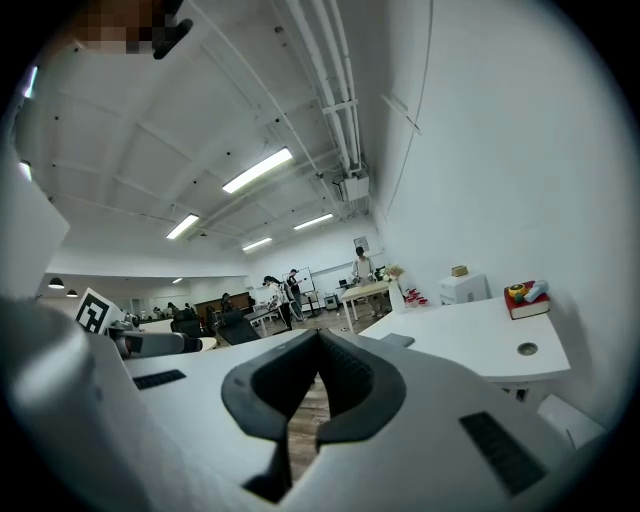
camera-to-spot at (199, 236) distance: 5.16 meters
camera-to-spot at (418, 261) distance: 2.22 meters
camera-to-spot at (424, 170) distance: 1.22 meters
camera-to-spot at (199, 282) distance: 5.69 meters
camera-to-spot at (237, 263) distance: 6.18 meters
